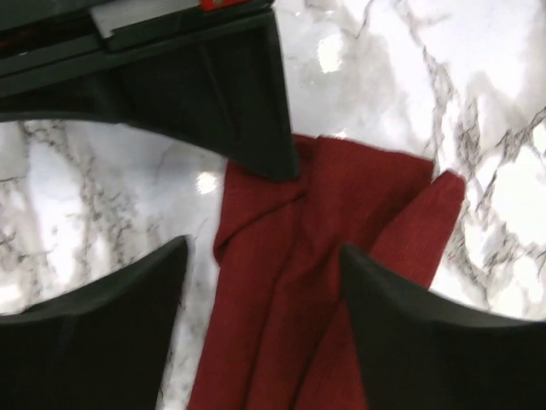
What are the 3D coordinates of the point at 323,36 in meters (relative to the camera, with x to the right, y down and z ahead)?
(0.027, -0.097, 0.186)

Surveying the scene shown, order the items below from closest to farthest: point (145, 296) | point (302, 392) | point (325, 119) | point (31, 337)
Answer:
point (31, 337) < point (145, 296) < point (302, 392) < point (325, 119)

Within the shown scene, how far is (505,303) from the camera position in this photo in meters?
0.190

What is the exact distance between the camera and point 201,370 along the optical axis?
0.167 m

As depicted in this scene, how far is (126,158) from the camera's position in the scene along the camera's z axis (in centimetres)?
17.6

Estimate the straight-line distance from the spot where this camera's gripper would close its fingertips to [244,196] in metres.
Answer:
0.036

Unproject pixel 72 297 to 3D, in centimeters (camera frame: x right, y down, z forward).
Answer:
(-5.2, 2.3, 8.5)

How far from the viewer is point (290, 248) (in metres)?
0.171

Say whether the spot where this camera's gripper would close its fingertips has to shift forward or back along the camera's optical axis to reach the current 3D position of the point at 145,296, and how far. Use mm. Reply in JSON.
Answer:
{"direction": "back", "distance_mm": 43}

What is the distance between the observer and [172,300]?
0.134 meters

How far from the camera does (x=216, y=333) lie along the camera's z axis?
168mm

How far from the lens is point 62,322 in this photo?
66 mm

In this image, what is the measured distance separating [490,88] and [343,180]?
11.4cm

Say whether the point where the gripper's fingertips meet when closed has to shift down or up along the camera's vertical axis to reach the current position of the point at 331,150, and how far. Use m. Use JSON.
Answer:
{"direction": "up", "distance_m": 0.047}

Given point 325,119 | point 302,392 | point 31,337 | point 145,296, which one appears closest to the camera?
point 31,337

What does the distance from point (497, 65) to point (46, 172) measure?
259 millimetres

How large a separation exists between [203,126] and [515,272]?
190 mm

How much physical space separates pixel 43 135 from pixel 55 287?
3.13 inches

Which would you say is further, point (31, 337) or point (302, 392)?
point (302, 392)

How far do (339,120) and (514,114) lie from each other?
10.5cm

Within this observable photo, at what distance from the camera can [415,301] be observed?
0.270 ft

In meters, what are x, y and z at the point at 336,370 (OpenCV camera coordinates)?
(0.029, 0.075, 0.155)

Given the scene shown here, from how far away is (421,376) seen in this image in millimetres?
66

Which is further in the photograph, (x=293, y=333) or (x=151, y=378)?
(x=293, y=333)

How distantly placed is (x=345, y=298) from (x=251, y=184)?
7.4cm

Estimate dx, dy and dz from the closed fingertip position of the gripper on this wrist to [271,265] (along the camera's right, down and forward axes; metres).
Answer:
(0.005, 0.010, 0.022)
